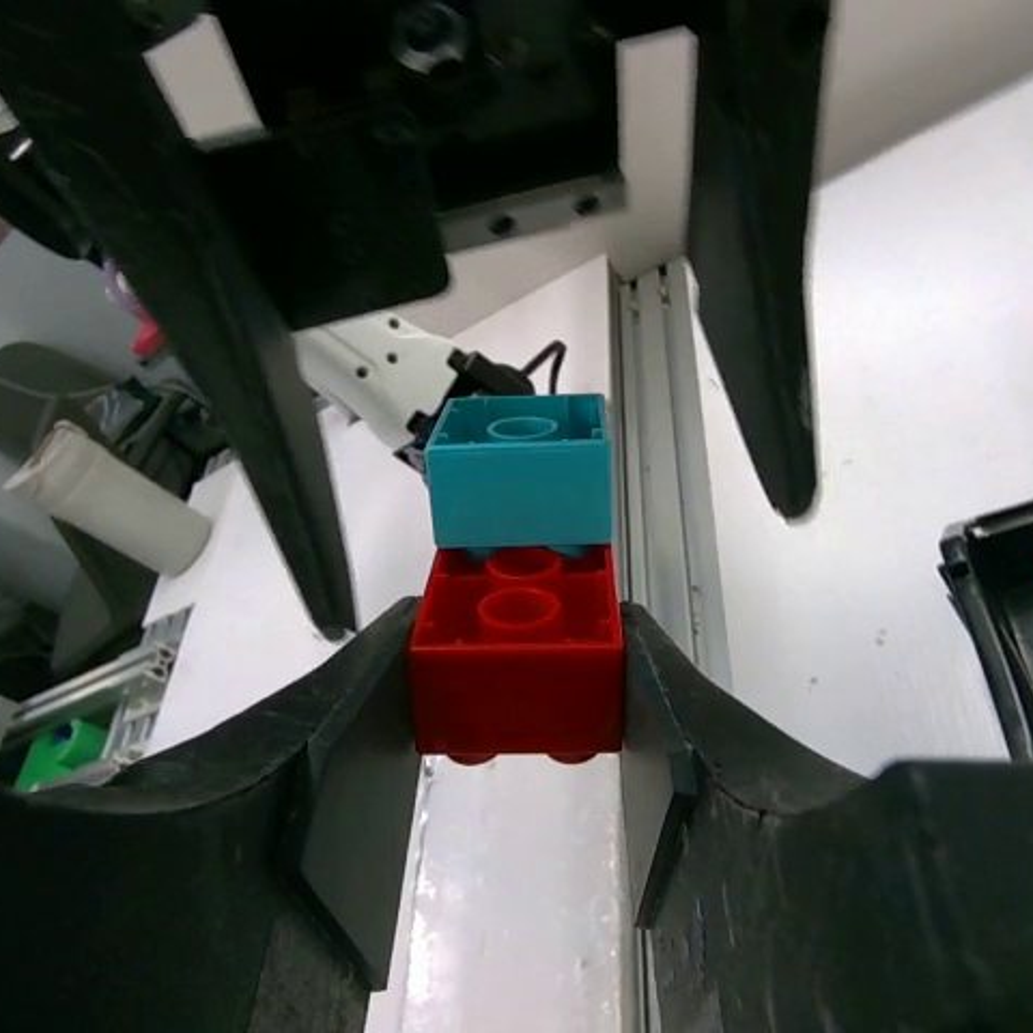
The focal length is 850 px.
Q: How far does the camera sit from the cyan-blue brick?
A: 5.6 inches
Q: Before I do anything, I need to know how wide the cyan-blue brick is.
A: 1.2 inches
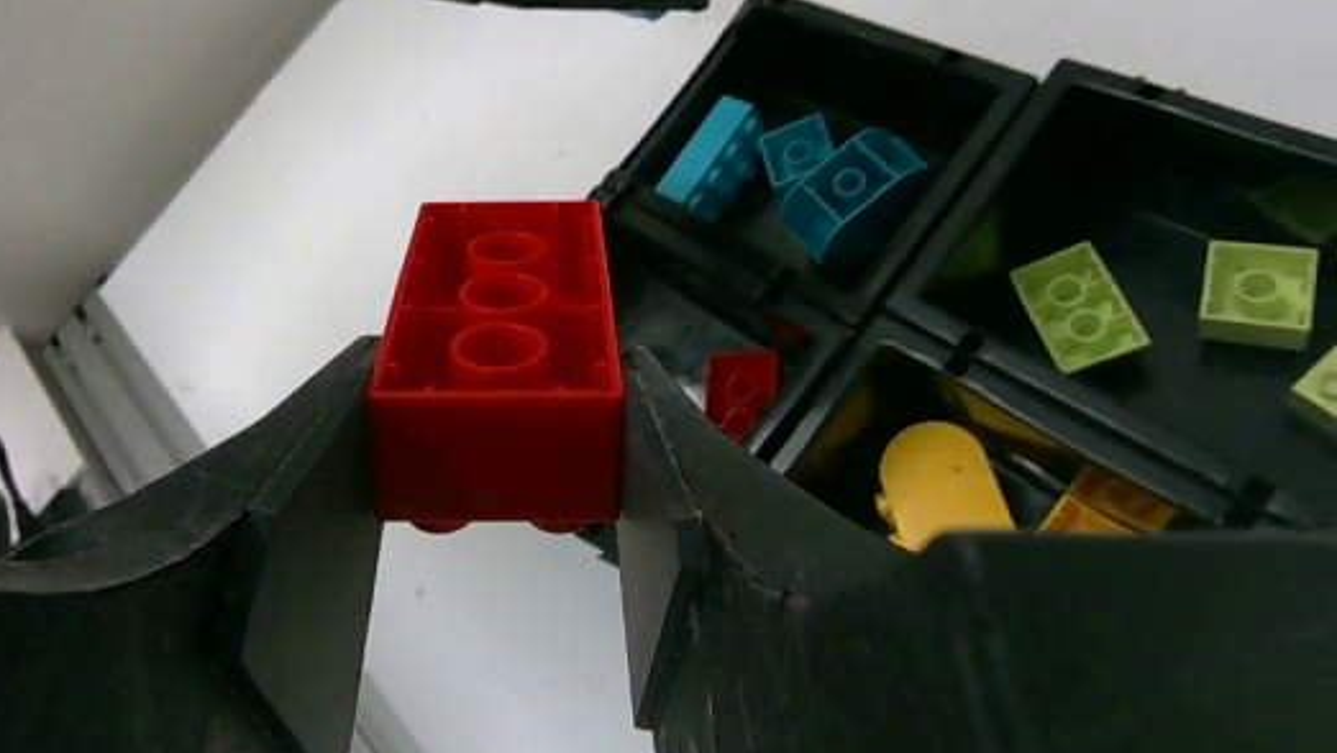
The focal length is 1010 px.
Q: How far does the camera sit from the red lego at (498, 385)?
A: 5.0 inches
Q: Before I do anything, I need to know how wide the red lego at (498, 385) is.
A: 1.2 inches
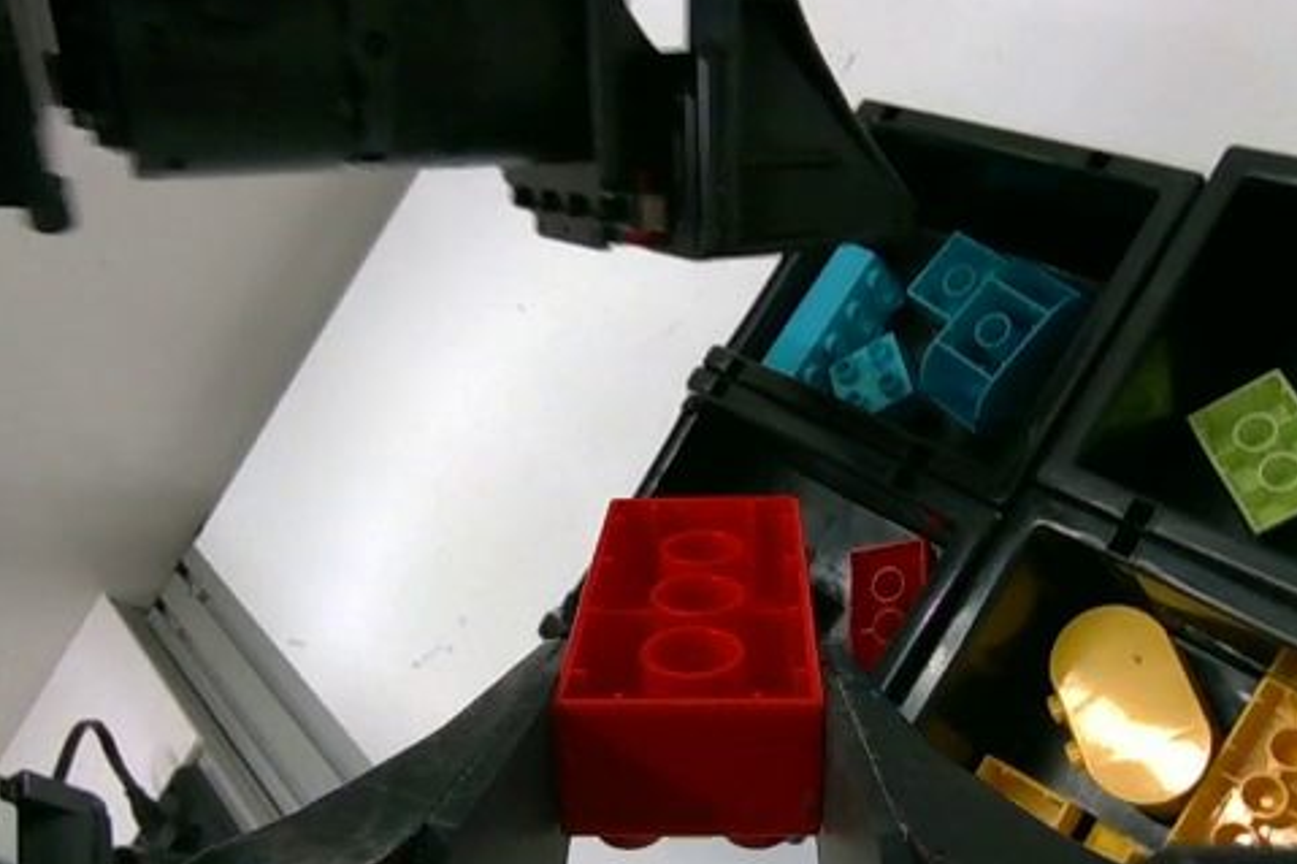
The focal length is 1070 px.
Q: How far does the camera sit from the lime green brick at (1282, 467)?
A: 13.2 inches
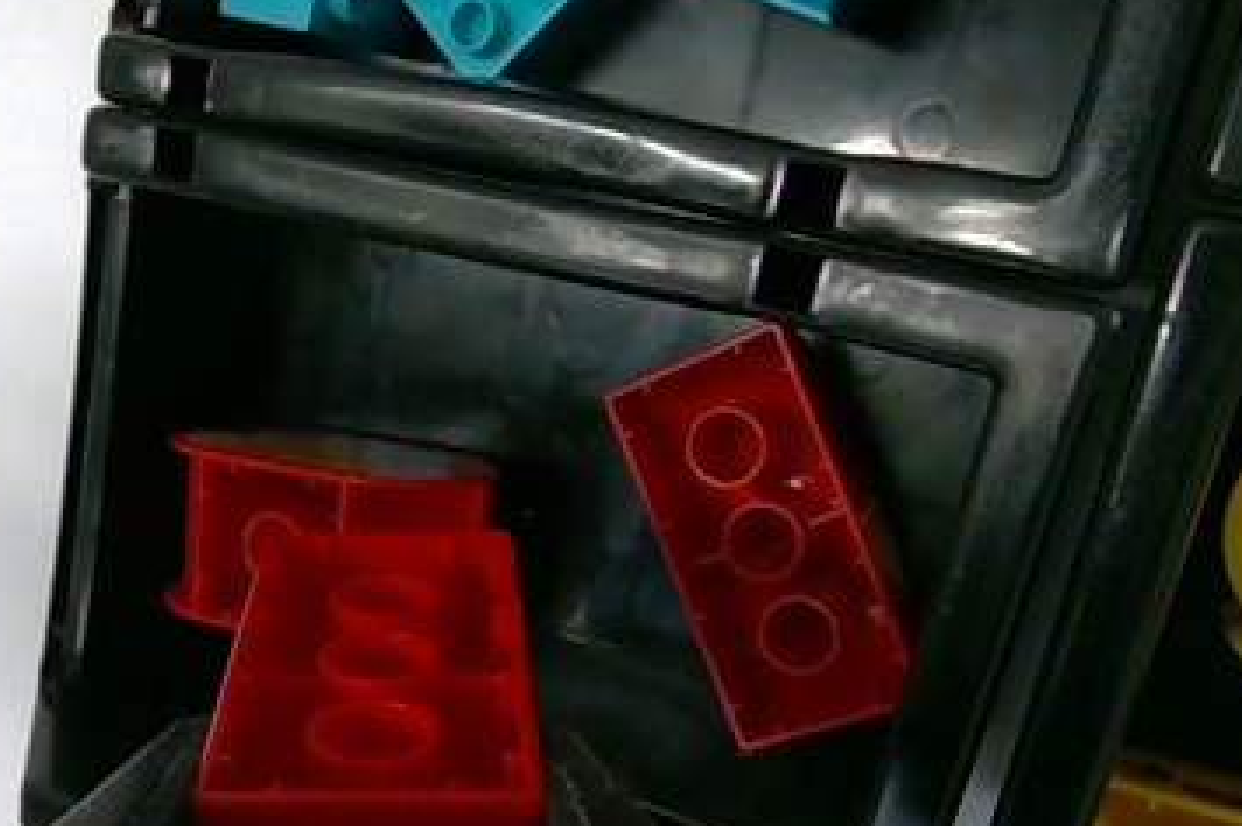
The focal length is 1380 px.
Q: How far does the camera sit from the red lego at (753, 505)?
A: 8.6 inches
